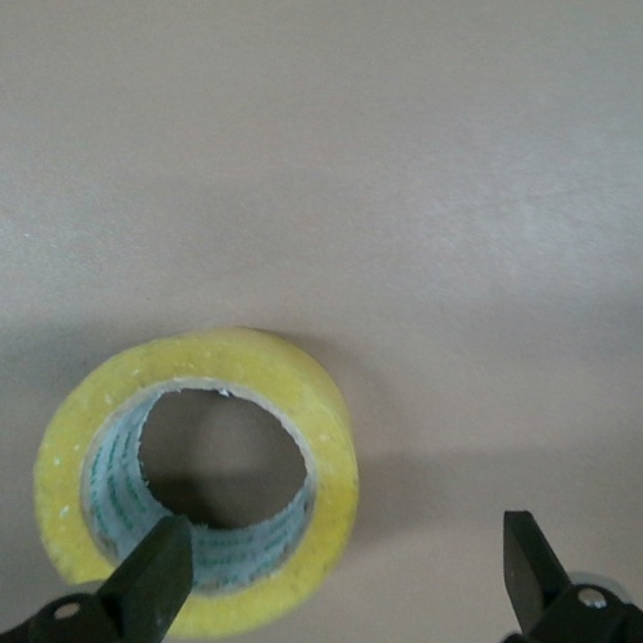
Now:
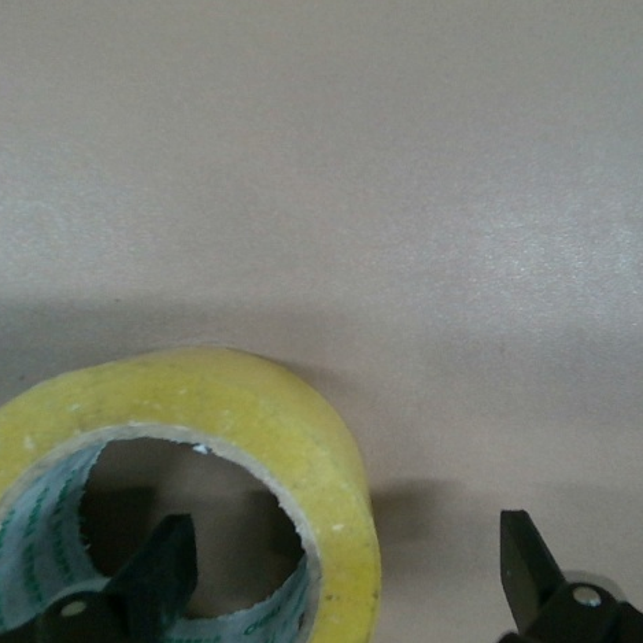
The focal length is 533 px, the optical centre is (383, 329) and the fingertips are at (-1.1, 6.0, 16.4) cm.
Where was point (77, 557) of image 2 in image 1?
[141, 489]
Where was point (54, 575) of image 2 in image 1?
[128, 499]
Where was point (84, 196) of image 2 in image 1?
[115, 223]
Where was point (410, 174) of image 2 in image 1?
[357, 181]
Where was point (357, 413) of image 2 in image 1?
[336, 365]
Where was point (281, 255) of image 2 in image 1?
[267, 252]
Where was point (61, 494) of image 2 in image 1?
[125, 442]
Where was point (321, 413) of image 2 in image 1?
[307, 365]
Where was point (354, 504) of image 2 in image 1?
[333, 420]
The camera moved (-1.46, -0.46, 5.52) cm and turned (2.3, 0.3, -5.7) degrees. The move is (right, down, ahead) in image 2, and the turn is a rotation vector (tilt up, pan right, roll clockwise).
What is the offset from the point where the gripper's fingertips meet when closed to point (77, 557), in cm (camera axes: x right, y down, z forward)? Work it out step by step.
Same point in image 1: (141, 489)
Lens distortion: small
With the camera's turn undone = (141, 489) rotated by (-2.3, -0.3, 5.7) degrees = (119, 488)
Disparity in y = 488 - 557 = -69 px
Pixels from centre = 488 - 329 = 159 px
Depth = (focal length * move down - pixels from centre * move ahead) / disparity = (533 * (-0.46) - 159 * 5.52) / (-69) = (-245.18 - 877.68) / (-69) = -1122.86 / (-69) = 16.3 cm
Right of the camera = (x - centre x) * depth / focal length = (77 - 383) * 16.3 / 533 = -9.4 cm
Down from the camera = (y - centre y) * depth / focal length = (557 - 329) * 16.3 / 533 = 7.0 cm
From the fingertips = (right, down, depth) - fingertips = (-9.4, 7.0, 16.3) - (-1.1, 6.0, 16.4) = (-8.3, 1.0, -0.1) cm
Is that point where the fingertips would close? no
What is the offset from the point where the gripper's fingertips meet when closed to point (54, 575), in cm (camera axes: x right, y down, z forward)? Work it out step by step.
Same point in image 1: (128, 499)
Lens distortion: small
With the camera's turn undone = (128, 499) rotated by (-2.3, -0.3, 5.7) degrees = (104, 496)
Disparity in y = 496 - 575 = -79 px
Pixels from centre = 496 - 329 = 167 px
Depth = (focal length * move down - pixels from centre * move ahead) / disparity = (533 * (-0.46) - 167 * 5.52) / (-79) = (-245.18 - 921.84) / (-79) = -1167.02 / (-79) = 14.8 cm
Right of the camera ≈ -9.3 cm
Down from the camera ≈ 6.9 cm
From the fingertips = (right, down, depth) - fingertips = (-9.3, 6.9, 14.8) - (-1.1, 6.0, 16.4) = (-8.2, 0.9, -1.6) cm
Is that point where the fingertips would close? no
